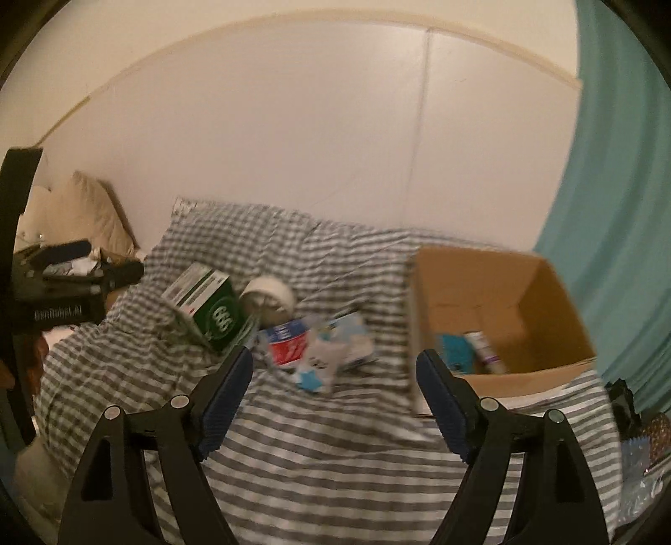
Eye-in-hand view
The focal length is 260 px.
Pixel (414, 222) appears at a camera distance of forty-nine centimetres.
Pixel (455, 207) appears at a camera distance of forty-four centimetres.
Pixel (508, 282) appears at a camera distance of thirty-two centimetres.
